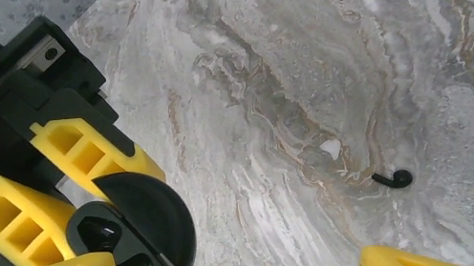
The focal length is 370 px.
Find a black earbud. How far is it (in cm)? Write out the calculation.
Pixel: (394, 178)
Edge pixels: (377, 182), (412, 177)
Apparent size = √((412 - 377)² + (182 - 177)²) = 35 px
Real size ≈ 2.8 cm
Distance from the camera = focal length · real size / apparent size = 370 · 2.8 / 35 = 29.6 cm
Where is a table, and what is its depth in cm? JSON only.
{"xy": [308, 20], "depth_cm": 44.3}
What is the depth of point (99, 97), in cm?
19.6
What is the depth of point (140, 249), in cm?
12.9
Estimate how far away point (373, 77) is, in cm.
37.5
